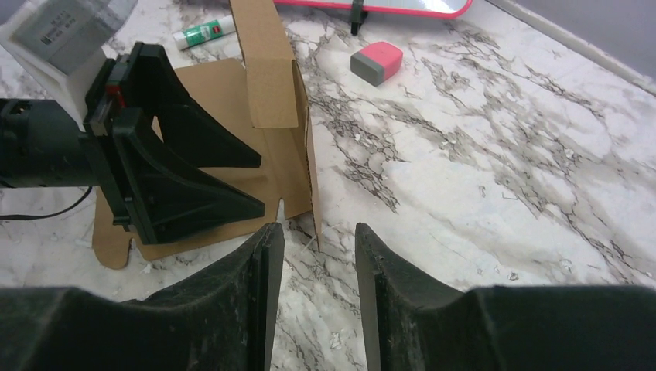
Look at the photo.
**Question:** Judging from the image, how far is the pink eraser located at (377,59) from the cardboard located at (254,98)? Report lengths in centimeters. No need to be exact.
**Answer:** Estimated: 26 cm.

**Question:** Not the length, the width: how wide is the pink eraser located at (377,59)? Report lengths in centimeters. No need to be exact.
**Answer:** Approximately 6 cm.

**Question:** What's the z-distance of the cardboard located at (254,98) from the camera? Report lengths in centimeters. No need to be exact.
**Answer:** Its depth is about 15 cm.

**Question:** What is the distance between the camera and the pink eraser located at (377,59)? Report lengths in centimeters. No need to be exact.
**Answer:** The pink eraser located at (377,59) sits about 37 cm away.

